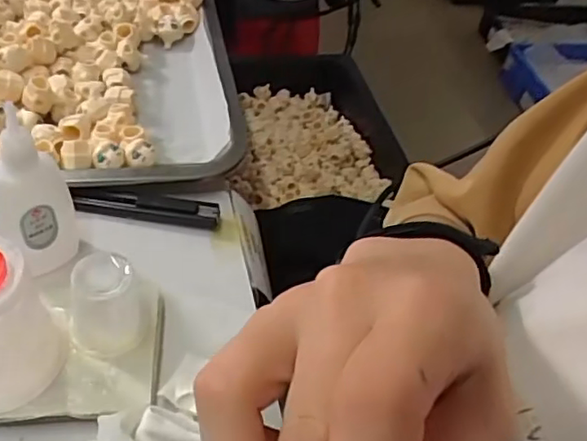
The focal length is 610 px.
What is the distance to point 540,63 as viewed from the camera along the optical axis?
1.908m

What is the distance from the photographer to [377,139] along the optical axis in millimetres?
751

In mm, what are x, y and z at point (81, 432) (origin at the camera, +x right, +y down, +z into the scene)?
(-89, 89, 246)

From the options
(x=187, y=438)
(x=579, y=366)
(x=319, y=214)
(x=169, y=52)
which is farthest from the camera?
(x=319, y=214)

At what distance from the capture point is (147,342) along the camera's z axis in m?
0.276

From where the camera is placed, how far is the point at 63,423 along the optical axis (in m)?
0.247

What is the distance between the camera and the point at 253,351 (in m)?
0.153

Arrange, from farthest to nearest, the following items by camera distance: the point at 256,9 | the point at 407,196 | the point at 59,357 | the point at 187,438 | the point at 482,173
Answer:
the point at 256,9
the point at 407,196
the point at 482,173
the point at 59,357
the point at 187,438

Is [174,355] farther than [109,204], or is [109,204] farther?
[109,204]

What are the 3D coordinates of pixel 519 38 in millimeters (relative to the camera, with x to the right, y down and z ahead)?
(682, -562, 2020)

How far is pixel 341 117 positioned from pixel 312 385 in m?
0.673

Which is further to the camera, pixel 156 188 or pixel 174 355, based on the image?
pixel 156 188

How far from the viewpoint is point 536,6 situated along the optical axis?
2226mm

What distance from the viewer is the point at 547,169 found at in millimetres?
324

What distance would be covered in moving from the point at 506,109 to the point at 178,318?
208.5cm

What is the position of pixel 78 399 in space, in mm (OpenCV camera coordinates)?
(-92, 77, 251)

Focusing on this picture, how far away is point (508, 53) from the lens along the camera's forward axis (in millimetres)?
1895

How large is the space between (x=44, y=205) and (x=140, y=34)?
0.228 m

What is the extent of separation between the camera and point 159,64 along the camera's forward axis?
1.486ft

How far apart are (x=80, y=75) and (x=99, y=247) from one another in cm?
14.0

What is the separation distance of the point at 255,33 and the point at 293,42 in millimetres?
85

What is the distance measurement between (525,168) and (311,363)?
0.695 ft

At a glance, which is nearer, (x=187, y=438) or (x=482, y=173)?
(x=187, y=438)
